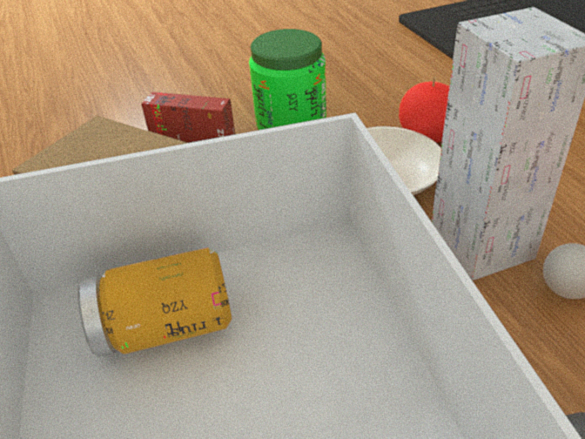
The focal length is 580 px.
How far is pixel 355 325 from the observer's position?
462 mm

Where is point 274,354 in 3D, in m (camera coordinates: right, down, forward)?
(-0.014, 0.103, 0.446)

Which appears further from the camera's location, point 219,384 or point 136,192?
point 136,192

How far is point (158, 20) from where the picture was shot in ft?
3.196

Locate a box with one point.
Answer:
(188, 117)

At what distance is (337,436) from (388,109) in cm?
44.3

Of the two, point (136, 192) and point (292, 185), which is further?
point (292, 185)

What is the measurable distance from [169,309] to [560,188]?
409 millimetres

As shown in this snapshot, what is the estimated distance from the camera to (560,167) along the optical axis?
443 mm

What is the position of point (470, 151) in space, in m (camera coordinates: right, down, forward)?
(0.138, -0.052, 0.443)

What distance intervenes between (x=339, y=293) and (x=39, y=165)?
31.2 centimetres

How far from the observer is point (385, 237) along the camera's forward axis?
0.459 metres

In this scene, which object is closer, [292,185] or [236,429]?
[236,429]

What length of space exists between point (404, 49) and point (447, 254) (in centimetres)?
56.9

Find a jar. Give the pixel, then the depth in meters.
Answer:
(287, 77), 0.617 meters

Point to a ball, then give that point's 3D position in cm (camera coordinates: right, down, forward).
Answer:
(573, 271), at (22.0, 4.1, 44.5)

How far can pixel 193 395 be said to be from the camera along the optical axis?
16.68 inches

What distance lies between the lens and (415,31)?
0.880 metres

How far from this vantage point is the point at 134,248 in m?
0.508

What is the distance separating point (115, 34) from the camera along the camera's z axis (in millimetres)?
938
